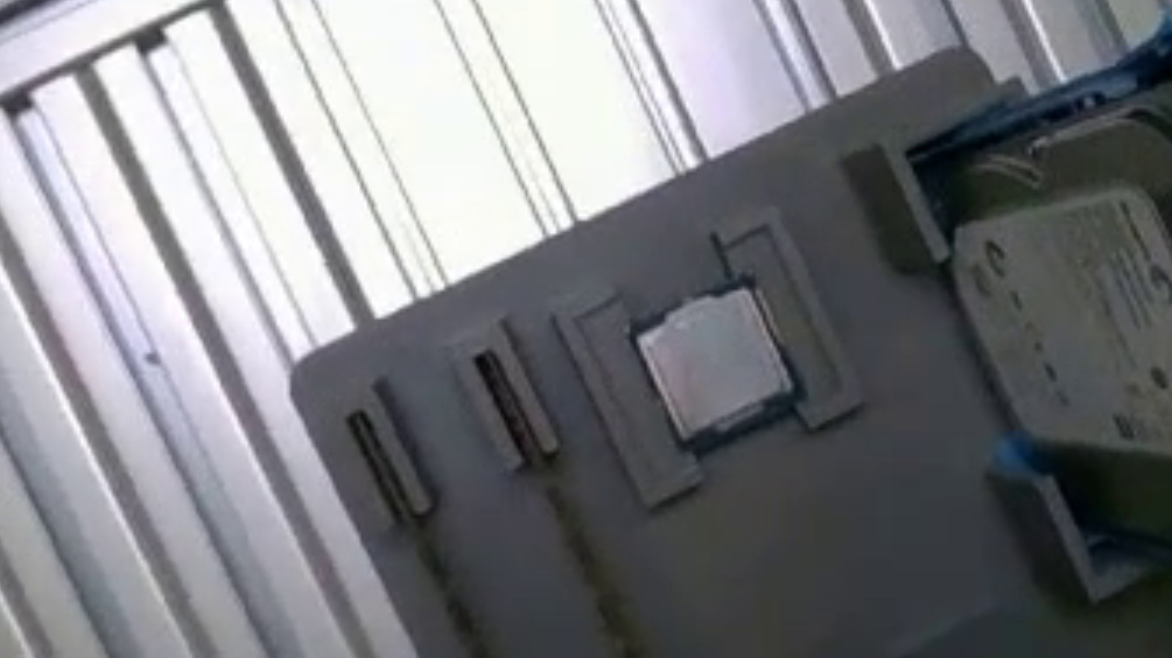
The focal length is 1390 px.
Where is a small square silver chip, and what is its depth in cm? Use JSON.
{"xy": [711, 355], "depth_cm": 35.9}
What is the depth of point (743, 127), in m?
0.38
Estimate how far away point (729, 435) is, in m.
0.37
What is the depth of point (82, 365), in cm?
37.7
